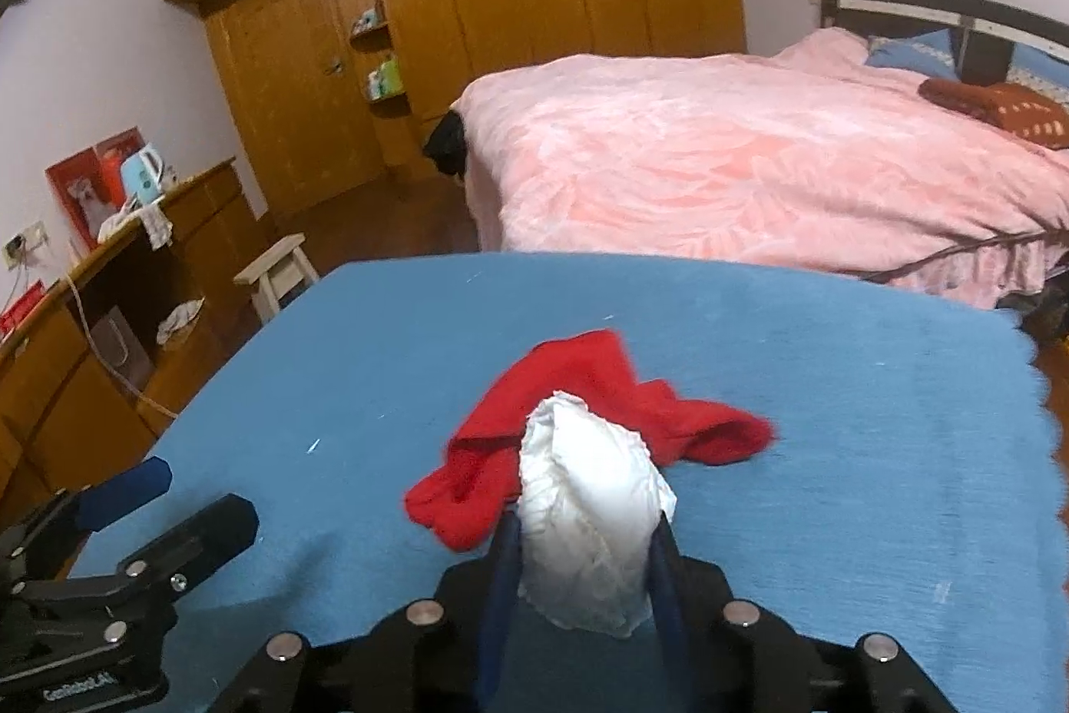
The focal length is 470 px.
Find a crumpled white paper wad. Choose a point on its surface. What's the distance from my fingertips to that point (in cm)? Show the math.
Where the fingertips would meet: at (586, 542), depth: about 12.9 cm
Crumpled white paper wad: at (593, 515), depth: about 10.8 cm
Forward = object depth - fingertip depth = 10.8 - 12.9 = -2.1 cm
Right of the fingertips: about 0.1 cm
Down from the fingertips: about -1.3 cm
Total distance = sqrt(forward^2 + right^2 + down^2) = sqrt((-2.1)^2 + 0.1^2 + (-1.3)^2) = 2.5 cm
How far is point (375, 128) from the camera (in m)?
2.427
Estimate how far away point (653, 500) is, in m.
0.110
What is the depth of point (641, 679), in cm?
13.3
